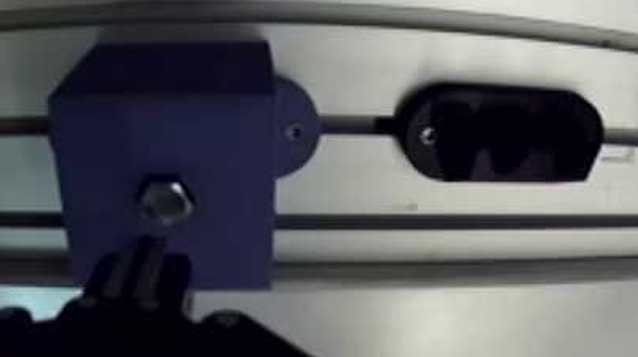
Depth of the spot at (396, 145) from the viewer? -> 27.9 cm
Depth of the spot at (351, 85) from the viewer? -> 26.4 cm
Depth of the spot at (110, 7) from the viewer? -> 24.2 cm
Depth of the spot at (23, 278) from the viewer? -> 28.0 cm
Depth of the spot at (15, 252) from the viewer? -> 28.4 cm
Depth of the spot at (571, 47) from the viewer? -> 26.6 cm
